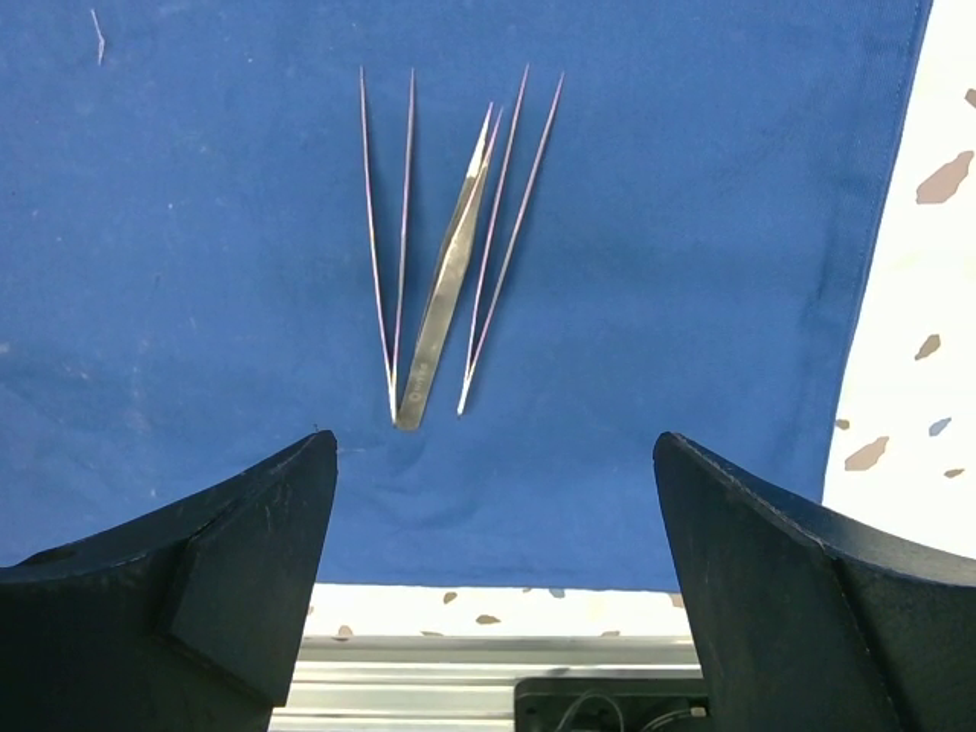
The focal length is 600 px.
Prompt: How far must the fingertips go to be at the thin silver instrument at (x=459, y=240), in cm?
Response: ~9.7 centimetres

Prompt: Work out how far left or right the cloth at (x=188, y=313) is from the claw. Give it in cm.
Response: 12.2 centimetres left

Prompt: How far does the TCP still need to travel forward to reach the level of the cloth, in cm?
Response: ~8.7 centimetres

